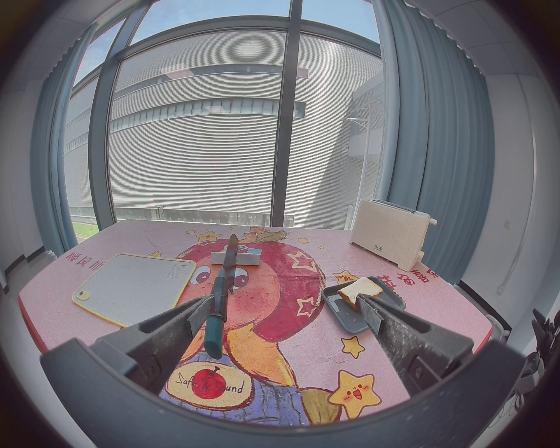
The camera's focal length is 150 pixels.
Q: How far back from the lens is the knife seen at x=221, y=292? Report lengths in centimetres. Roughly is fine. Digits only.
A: 19
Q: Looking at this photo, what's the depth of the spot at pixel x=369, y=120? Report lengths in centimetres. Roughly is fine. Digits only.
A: 73
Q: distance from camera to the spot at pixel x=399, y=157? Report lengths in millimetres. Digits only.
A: 650
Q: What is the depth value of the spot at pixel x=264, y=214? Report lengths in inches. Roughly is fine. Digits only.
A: 36
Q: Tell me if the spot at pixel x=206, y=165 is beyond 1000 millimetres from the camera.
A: Nope
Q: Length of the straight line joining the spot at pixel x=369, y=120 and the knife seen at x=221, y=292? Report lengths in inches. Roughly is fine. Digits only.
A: 43
